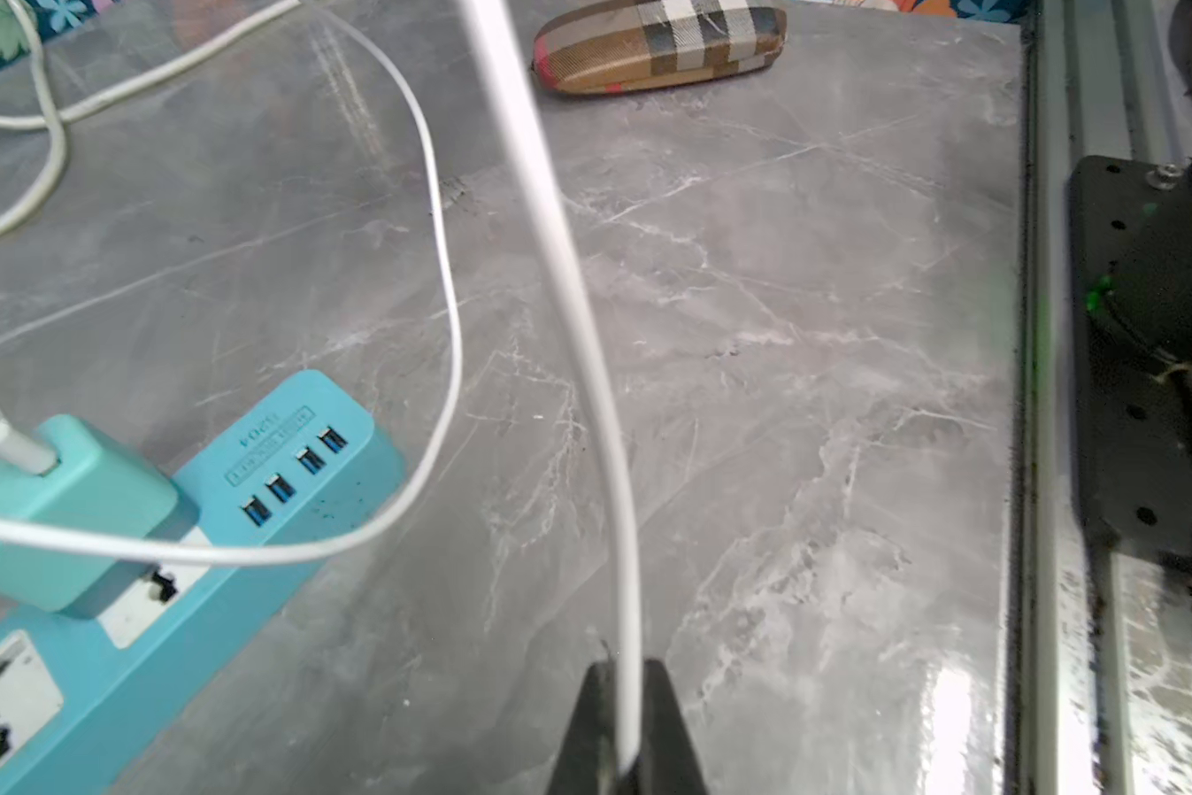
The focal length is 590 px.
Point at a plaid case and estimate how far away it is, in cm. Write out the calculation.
Location: (703, 32)
Endpoints: (534, 57), (786, 19)
Apparent size = √((786 − 534)² + (57 − 19)²) = 255 px
Actual size ≈ 16.2 cm
Depth = focal length × actual size ÷ apparent size = 590 × 16.2 ÷ 255 = 37.5 cm
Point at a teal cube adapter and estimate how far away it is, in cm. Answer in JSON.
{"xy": [102, 490], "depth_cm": 16.9}
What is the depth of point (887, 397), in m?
0.249
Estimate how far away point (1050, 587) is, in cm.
19.7
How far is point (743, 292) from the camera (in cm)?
28.6
